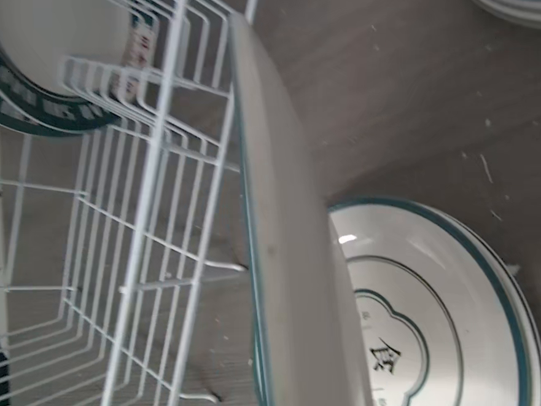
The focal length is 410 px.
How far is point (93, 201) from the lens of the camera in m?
0.551

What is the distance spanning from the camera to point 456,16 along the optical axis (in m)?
0.243

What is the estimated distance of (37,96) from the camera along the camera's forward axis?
41.5 cm

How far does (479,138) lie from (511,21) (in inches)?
2.46

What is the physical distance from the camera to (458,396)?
184mm

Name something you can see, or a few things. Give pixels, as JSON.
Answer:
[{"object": "white teal-lined plate", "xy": [301, 381]}]

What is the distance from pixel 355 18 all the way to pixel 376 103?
6.2cm

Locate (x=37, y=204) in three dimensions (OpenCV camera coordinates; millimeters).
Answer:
(-311, 7, 667)

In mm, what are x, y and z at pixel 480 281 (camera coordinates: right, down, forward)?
(101, 35, 181)

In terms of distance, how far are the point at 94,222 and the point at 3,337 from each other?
1.145ft

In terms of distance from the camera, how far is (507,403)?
6.54 inches

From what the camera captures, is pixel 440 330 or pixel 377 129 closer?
pixel 440 330

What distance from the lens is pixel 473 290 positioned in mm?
183

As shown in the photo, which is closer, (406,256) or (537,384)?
(537,384)

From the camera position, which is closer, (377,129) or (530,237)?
(530,237)

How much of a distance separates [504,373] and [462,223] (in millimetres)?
74

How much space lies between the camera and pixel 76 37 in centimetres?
43.1

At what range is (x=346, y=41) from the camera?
30.1 centimetres
